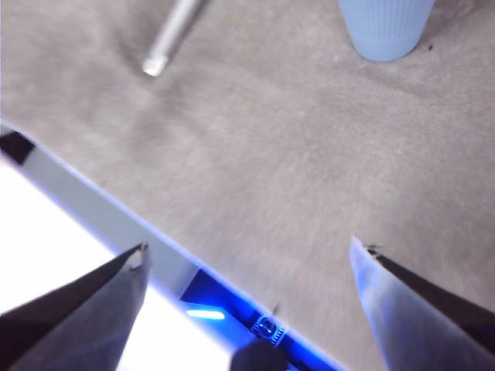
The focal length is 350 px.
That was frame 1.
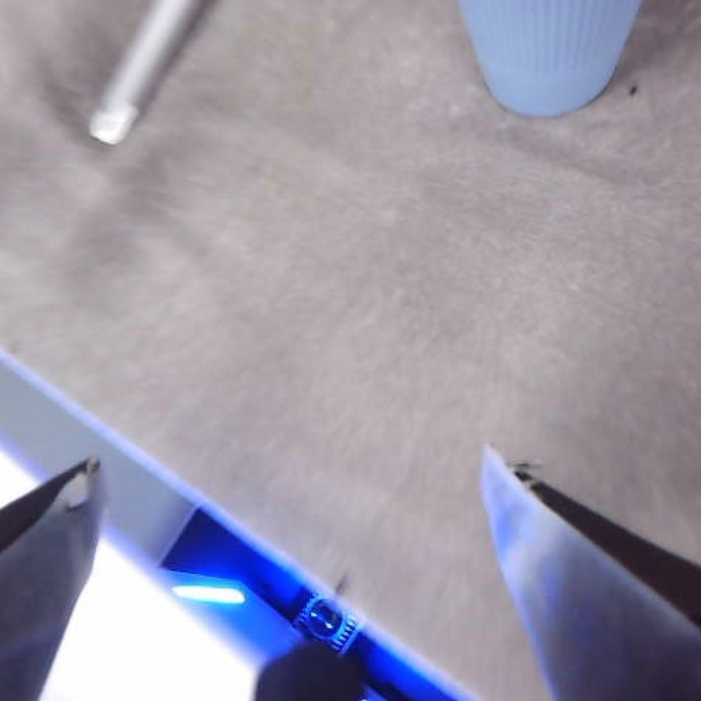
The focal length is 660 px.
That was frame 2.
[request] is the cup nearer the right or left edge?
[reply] right
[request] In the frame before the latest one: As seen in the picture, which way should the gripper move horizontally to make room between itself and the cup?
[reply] left
